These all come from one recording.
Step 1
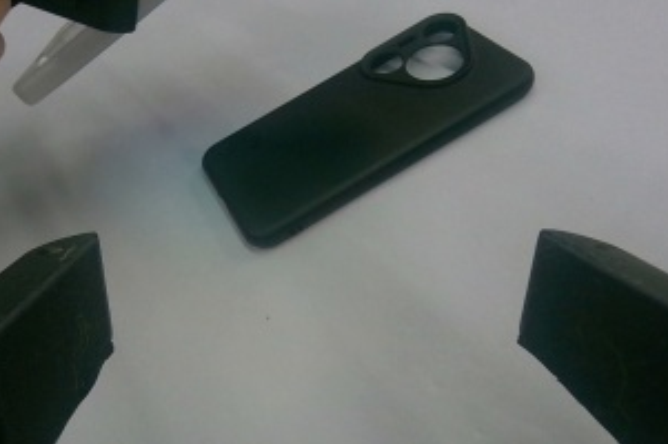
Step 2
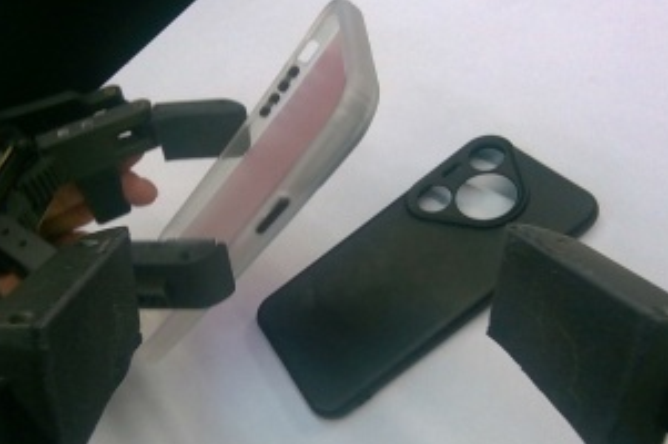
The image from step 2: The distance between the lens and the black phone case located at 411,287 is 23.2 centimeters.
